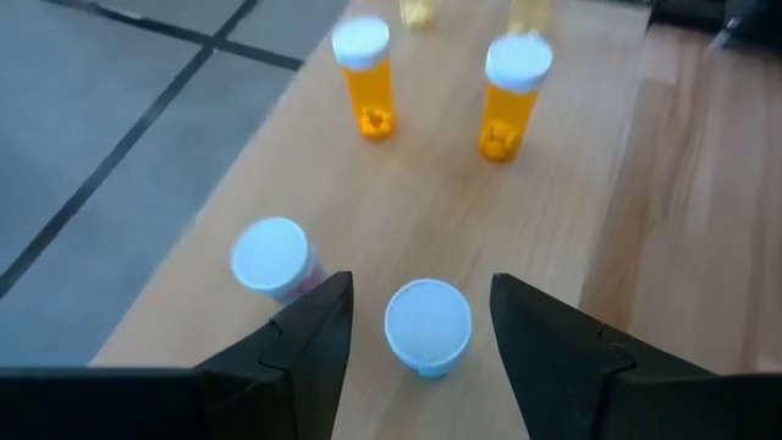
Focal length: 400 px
[request] Gripper aimed at the white-capped pale blue bottle, within 0.03 meters?
A. Yes
B. No
[reply] A
